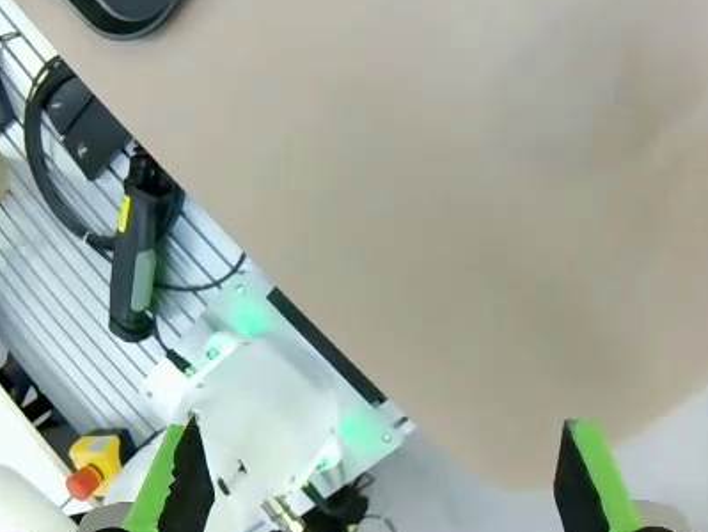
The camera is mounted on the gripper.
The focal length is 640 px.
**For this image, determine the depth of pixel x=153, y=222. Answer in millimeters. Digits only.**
629

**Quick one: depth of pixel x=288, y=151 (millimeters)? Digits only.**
421

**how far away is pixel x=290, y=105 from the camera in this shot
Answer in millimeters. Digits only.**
409

